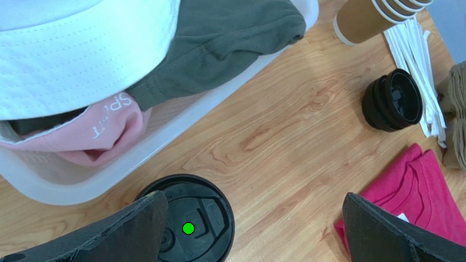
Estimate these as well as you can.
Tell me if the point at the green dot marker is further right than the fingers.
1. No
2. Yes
1.
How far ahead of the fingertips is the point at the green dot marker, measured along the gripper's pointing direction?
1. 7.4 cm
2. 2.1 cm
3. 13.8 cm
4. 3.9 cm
4.
